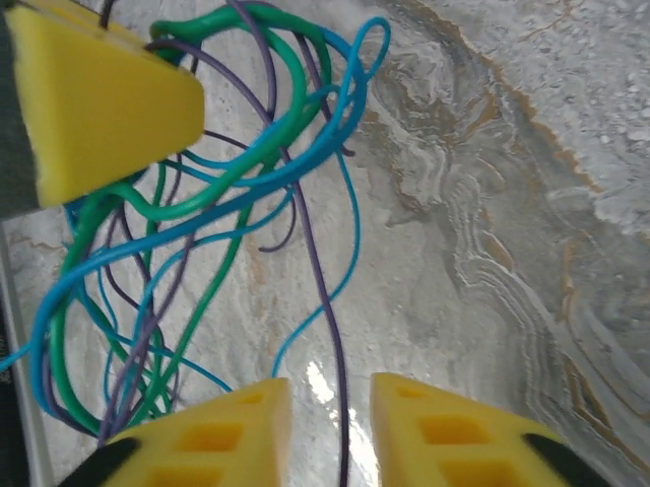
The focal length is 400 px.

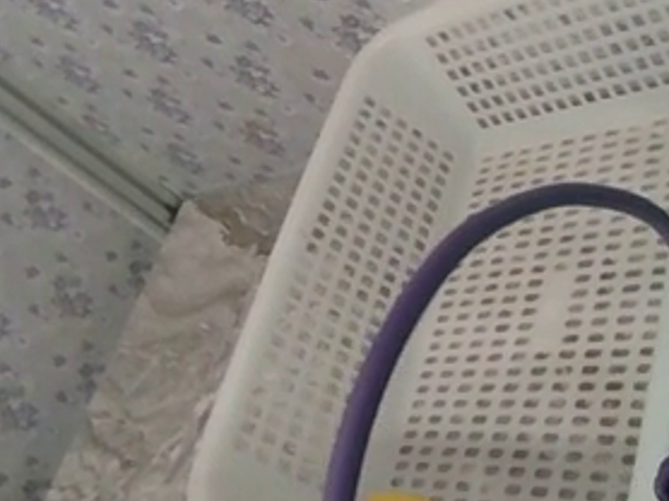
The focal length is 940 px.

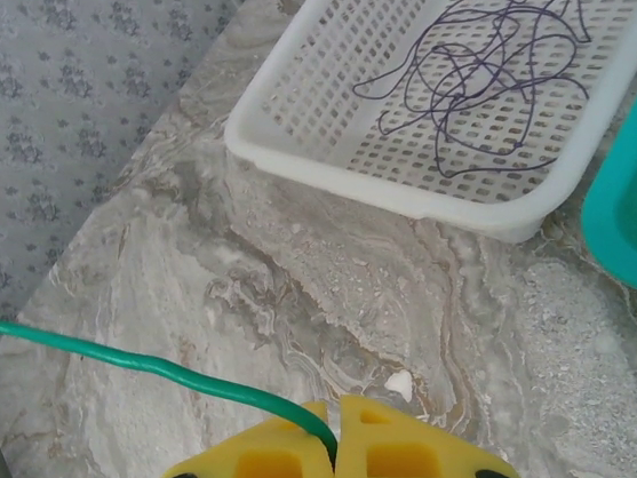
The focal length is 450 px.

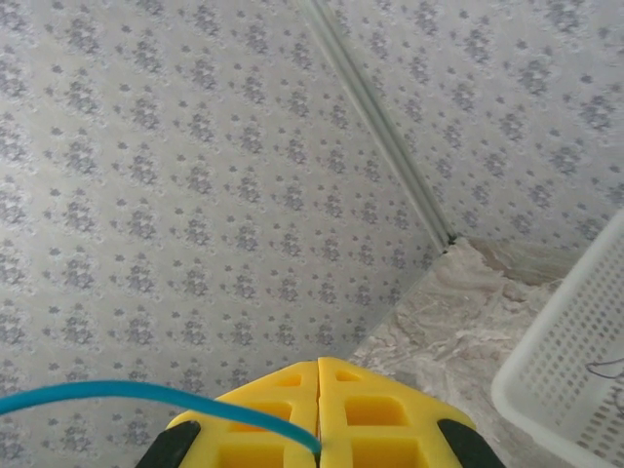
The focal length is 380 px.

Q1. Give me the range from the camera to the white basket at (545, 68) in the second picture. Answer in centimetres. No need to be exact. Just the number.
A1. 58

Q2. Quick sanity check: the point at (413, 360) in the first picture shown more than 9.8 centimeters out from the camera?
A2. Yes.

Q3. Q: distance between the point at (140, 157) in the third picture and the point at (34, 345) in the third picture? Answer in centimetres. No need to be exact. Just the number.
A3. 28

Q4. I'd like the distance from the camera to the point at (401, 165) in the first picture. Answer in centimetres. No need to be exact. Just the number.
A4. 16

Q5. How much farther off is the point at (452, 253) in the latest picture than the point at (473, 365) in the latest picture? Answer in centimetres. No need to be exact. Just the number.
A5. 24

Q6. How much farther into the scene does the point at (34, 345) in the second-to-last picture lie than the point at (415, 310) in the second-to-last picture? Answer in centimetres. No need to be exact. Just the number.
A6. 23

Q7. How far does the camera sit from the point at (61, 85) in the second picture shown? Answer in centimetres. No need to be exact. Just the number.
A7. 85

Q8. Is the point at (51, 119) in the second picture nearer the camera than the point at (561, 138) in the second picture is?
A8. No.

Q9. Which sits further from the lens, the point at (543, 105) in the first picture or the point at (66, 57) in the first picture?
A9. point at (543, 105) in the first picture

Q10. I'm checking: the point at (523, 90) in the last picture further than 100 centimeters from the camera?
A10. No.

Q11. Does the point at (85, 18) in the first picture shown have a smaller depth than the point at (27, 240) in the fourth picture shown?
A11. Yes.

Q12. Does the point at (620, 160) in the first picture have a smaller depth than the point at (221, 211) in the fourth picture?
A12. Yes.

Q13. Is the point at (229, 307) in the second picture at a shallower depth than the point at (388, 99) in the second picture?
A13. No.

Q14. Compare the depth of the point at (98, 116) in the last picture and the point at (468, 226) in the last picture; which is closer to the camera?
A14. point at (98, 116) in the last picture

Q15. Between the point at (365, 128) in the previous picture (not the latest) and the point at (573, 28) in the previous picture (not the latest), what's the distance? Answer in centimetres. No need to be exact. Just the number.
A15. 19

